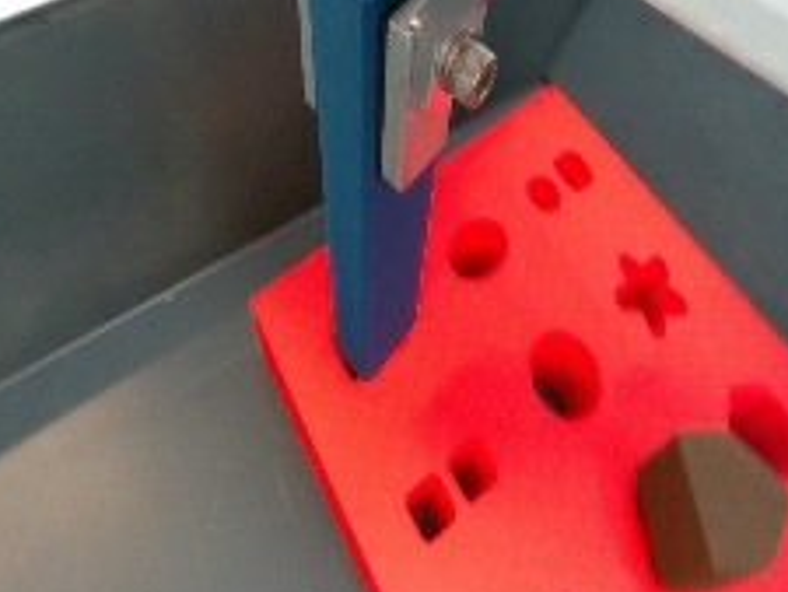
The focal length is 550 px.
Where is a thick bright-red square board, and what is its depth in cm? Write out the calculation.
Position in the image: (481, 506)
Edge pixels: (368, 579), (751, 307)
Apparent size = √((751 − 368)² + (579 − 307)²) = 470 px
Actual size ≈ 23.2 cm
Depth = focal length × actual size / apparent size = 550 × 23.2 / 470 = 27.1 cm
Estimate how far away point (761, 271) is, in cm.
33.0
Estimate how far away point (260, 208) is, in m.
0.364
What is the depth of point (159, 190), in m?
0.324
